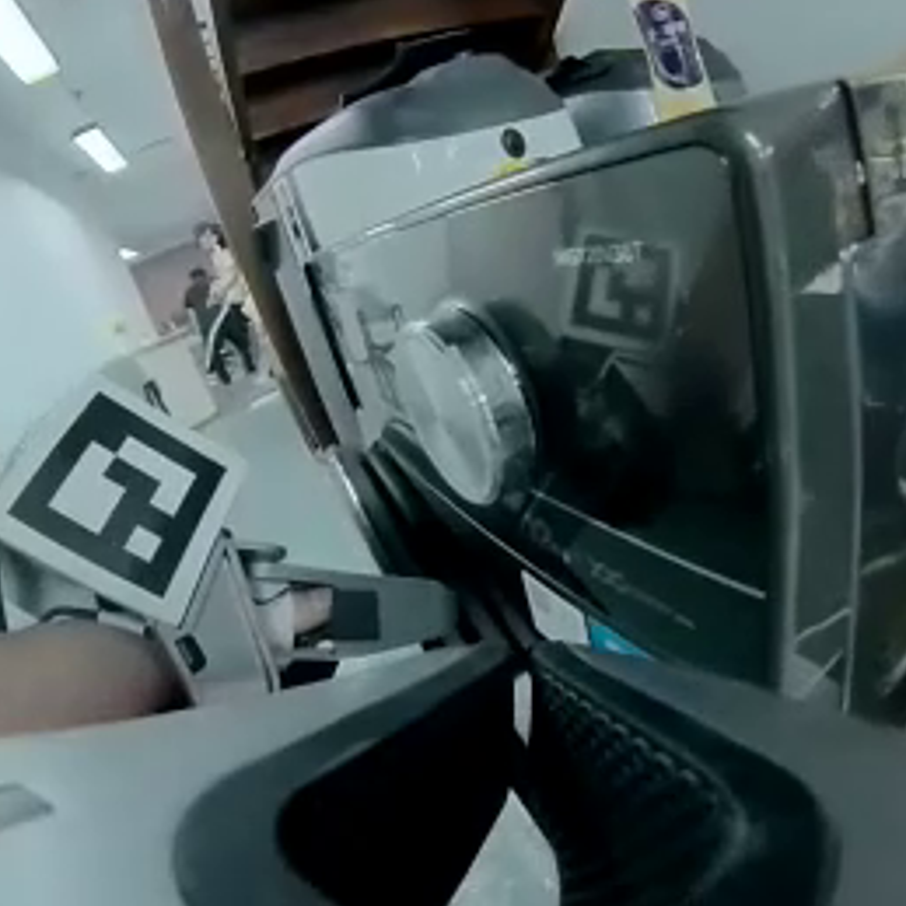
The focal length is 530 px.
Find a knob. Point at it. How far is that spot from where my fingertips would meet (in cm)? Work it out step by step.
Where the fingertips would meet: pixel (496, 642), depth ~ 10.7 cm
Knob: pixel (459, 393), depth ~ 14.1 cm
Forward = object depth - fingertip depth = 14.1 - 10.7 = 3.4 cm
Right of the fingertips ~ -1.2 cm
Down from the fingertips ~ -5.3 cm
Distance = sqrt(forward**2 + right**2 + down**2) = sqrt(3.4**2 + (-1.2)**2 + (-5.3)**2) = 6.4 cm
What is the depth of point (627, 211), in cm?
9.3
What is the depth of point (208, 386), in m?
3.55
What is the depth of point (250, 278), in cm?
161.3
